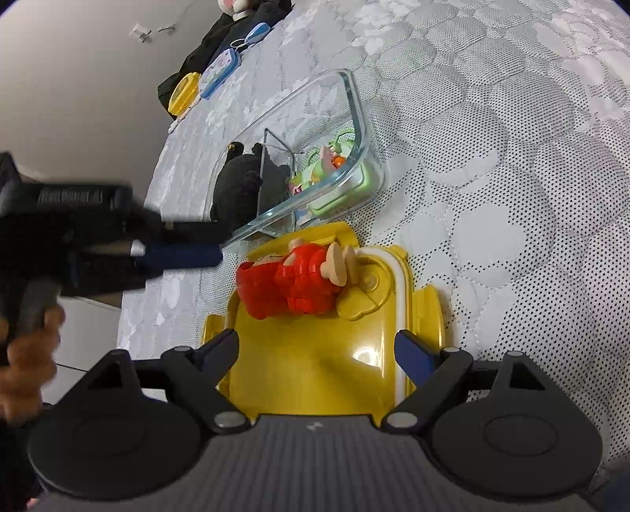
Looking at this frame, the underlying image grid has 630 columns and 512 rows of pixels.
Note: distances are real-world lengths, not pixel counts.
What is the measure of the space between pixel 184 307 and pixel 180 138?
1.859 ft

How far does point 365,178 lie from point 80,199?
0.584ft

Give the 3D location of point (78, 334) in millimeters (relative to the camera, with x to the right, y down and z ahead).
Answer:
(-1211, 354, 1116)

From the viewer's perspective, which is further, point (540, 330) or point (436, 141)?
point (436, 141)

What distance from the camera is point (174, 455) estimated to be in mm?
42

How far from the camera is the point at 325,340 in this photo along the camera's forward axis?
0.650 ft

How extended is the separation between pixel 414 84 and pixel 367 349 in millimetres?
232

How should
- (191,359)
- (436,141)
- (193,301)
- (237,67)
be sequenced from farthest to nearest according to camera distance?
(237,67)
(193,301)
(436,141)
(191,359)

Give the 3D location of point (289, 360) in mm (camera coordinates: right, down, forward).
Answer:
(-19, 72, 213)

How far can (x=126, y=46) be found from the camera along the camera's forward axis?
2.915ft

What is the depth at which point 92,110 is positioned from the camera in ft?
3.772

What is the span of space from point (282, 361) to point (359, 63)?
1.094ft

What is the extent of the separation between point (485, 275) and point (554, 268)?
0.042 metres

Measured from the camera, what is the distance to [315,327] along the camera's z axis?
0.206m

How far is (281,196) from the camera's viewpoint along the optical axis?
0.264 m

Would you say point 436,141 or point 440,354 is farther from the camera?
point 436,141

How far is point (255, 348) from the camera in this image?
24.1cm

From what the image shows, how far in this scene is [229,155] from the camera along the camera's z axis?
0.291 m

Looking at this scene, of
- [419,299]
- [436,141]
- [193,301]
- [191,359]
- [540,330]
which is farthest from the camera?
[193,301]

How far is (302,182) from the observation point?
237 mm

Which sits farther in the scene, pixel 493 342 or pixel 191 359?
pixel 493 342

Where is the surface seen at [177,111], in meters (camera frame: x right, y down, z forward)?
(-0.440, -0.493, 0.774)

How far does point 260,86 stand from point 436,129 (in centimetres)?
38.7
